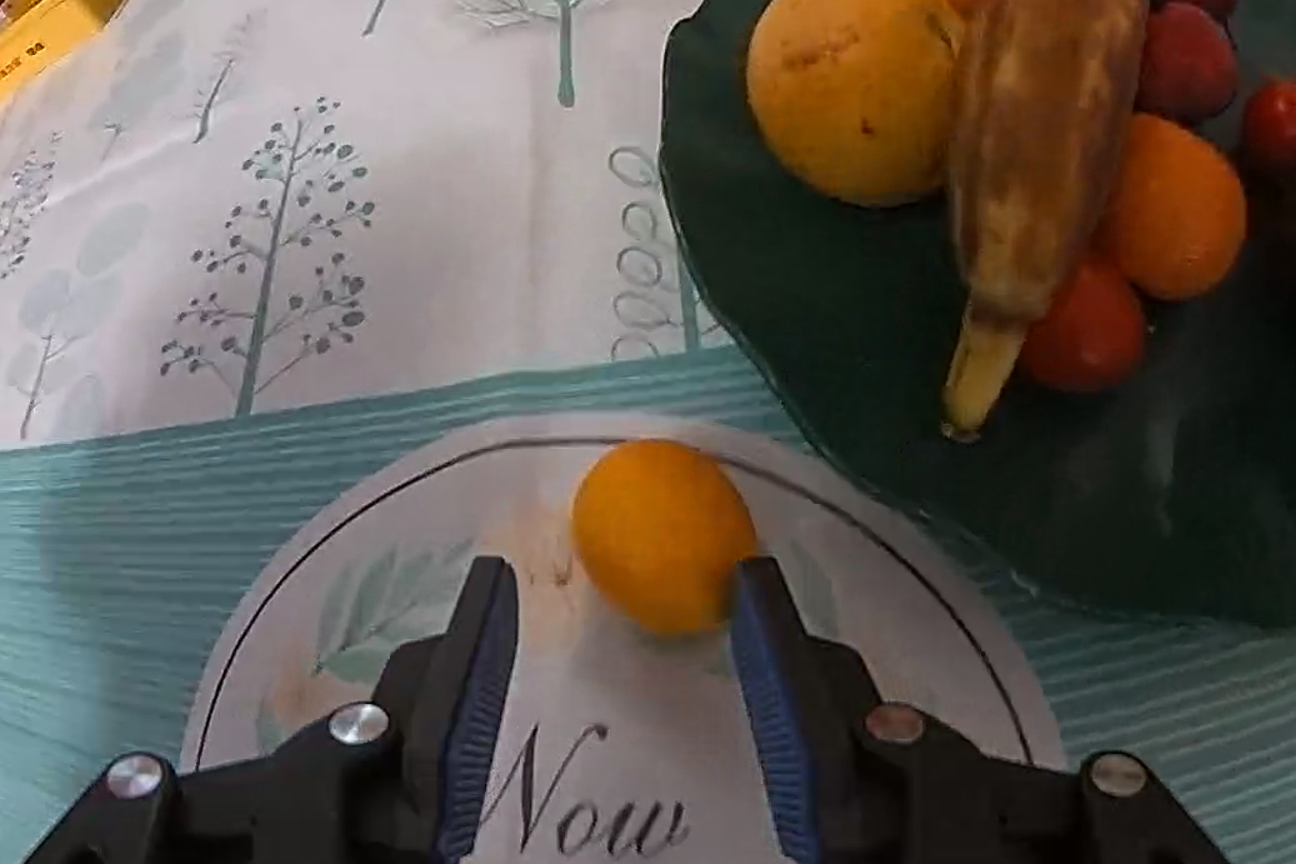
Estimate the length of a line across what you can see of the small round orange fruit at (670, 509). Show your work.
Real size ≈ 3.2 cm
Edge pixels: (624, 616), (697, 449)
Size in the image = sqrt((697 - 624)^2 + (616 - 449)^2) = 182 px
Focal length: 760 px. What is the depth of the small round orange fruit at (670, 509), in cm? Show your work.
Depth = focal length * real size / size in the image = 760 * 3.2 / 182 = 13.4 cm
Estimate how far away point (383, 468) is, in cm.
17.8
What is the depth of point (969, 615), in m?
0.130
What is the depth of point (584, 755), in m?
0.138
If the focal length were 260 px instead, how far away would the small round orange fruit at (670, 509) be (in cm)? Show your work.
Depth = focal length * real size / size in the image = 260 * 3.2 / 182 = 4.6 cm
